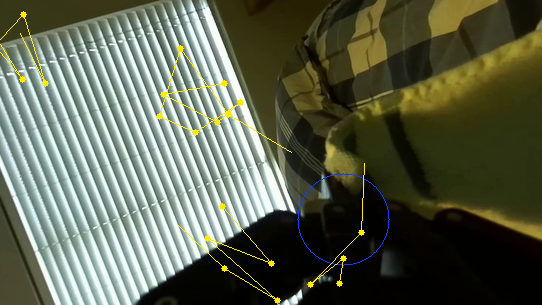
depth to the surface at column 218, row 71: 1.73 m.
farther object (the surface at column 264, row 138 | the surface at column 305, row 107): The surface at column 264, row 138.
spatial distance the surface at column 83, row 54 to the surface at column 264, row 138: 0.89 m.
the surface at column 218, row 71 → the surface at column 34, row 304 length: 1.28 m.
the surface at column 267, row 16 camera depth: 1.78 m.
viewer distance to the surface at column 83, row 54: 1.63 m.
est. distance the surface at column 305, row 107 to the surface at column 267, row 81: 0.86 m.
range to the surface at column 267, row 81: 1.78 m.
